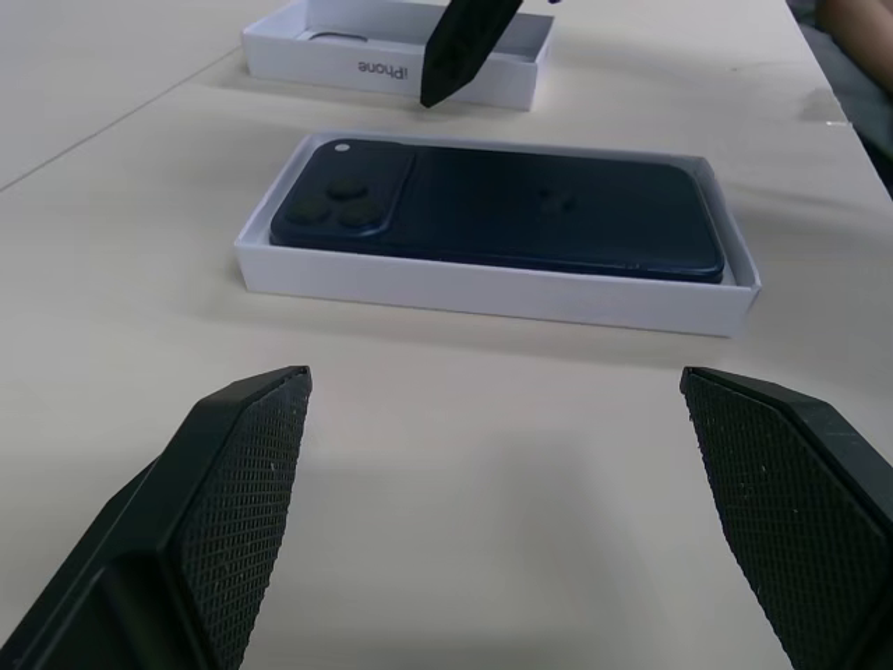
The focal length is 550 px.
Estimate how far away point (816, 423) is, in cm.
7.1
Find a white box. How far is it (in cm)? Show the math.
Location: (489, 288)
Endpoints: (258, 205), (747, 250)
Apparent size = sqrt((747 - 258)**2 + (250 - 205)**2) = 491 px
Physical size ~ 17.2 cm
Depth = focal length * physical size / apparent size = 550 * 17.2 / 491 = 19.3 cm
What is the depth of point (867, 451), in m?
0.07
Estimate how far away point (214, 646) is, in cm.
6.2
